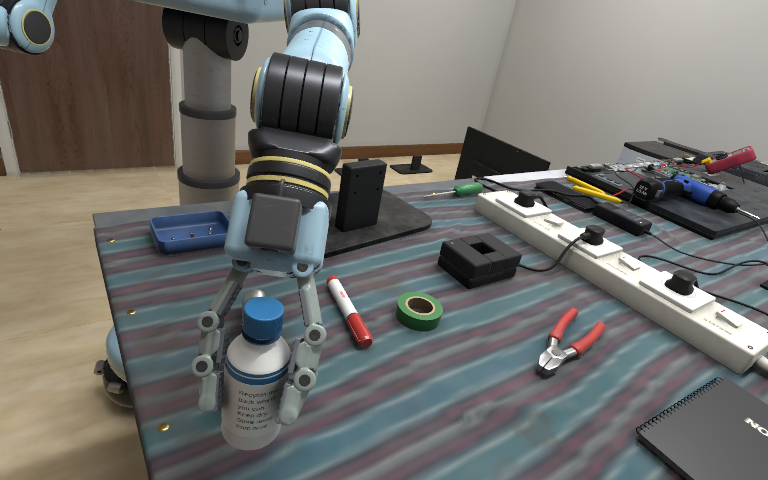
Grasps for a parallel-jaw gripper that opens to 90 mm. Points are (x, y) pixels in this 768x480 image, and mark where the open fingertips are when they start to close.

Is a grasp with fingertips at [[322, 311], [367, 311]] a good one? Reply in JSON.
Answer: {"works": true}

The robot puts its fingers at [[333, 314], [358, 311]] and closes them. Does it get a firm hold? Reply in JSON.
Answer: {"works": true}

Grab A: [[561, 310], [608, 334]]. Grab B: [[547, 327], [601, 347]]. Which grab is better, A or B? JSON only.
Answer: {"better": "B", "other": "off_balance"}

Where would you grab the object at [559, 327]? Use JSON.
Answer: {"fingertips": [[541, 331], [592, 359]]}

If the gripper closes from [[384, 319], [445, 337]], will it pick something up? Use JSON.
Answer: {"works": false, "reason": "slips"}

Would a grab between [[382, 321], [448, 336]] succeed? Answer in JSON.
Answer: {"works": false, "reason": "slips"}

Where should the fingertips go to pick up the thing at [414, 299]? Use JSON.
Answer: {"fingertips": [[388, 306], [447, 322]]}

